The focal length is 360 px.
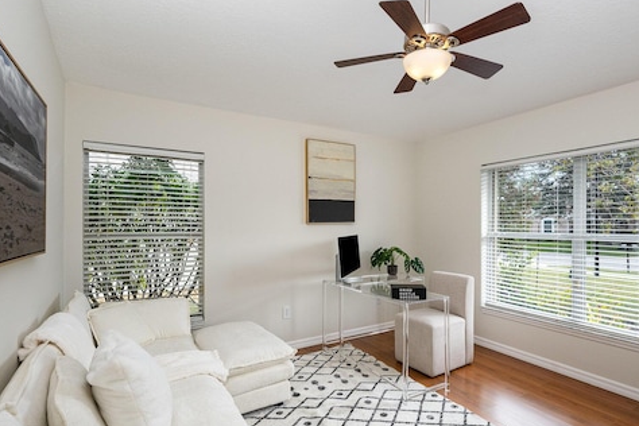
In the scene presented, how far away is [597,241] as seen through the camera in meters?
2.84

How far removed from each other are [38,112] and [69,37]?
797 millimetres

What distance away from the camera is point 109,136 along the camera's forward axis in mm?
3162

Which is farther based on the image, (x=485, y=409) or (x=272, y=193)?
(x=272, y=193)

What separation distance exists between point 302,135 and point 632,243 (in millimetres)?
3196

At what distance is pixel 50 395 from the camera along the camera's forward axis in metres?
1.24

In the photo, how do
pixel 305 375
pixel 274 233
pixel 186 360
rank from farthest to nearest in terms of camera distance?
pixel 274 233 > pixel 305 375 > pixel 186 360

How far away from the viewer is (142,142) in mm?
3266

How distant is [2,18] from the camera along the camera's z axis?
1.38m

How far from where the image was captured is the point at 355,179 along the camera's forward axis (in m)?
4.27

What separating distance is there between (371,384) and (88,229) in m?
2.65

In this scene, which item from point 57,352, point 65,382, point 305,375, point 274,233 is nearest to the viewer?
point 65,382

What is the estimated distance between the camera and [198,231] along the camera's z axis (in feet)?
11.4

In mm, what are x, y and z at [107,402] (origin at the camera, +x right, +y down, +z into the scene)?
(-774, 702, 1368)

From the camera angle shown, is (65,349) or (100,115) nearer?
(65,349)

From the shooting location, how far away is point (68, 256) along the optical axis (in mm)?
3007

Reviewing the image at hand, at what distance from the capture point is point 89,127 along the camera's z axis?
3105 mm

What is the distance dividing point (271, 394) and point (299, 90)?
2368mm

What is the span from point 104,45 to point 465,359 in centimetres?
376

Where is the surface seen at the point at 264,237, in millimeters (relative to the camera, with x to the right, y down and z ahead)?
(-545, 266, 3759)

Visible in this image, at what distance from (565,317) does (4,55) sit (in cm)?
401

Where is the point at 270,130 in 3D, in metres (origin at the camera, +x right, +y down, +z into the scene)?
(-0.49, -0.86, 3.82)
